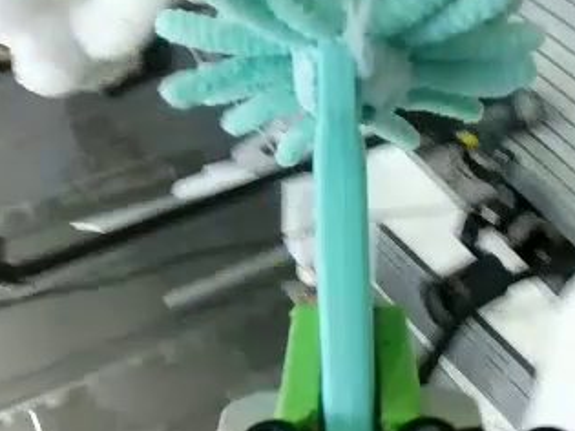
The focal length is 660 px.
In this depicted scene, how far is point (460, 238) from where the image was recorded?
914 millimetres

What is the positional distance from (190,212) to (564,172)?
1.702 ft

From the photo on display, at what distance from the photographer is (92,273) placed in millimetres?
3163

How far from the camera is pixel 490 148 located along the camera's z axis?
88.7 cm

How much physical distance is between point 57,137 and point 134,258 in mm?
1098

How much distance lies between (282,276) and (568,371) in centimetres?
291.8

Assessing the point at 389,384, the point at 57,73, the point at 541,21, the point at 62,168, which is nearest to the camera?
the point at 389,384

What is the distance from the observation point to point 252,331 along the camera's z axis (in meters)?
3.036

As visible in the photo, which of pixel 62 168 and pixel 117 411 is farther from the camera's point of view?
pixel 62 168

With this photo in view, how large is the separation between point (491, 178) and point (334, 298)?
2.726 ft

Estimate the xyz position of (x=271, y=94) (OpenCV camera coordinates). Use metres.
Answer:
(-0.004, -0.029, 0.156)

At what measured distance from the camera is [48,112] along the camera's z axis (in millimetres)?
3985

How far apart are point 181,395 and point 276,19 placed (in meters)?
2.817

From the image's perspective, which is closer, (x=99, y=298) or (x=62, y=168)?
(x=99, y=298)

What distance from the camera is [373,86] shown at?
13.8cm

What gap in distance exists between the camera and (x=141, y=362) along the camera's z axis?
288.5 cm

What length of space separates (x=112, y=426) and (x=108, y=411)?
0.072 metres

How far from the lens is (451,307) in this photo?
87.2 centimetres

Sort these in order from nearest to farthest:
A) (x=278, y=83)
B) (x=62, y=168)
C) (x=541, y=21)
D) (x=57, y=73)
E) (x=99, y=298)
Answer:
(x=278, y=83)
(x=541, y=21)
(x=57, y=73)
(x=99, y=298)
(x=62, y=168)

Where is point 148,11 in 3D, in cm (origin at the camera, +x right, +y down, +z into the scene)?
(-19.9, -28.5, 88.6)

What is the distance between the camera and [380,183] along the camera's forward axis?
107.4cm

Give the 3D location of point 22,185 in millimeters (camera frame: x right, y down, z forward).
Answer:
(-1513, -162, 3552)

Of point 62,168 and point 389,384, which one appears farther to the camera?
point 62,168
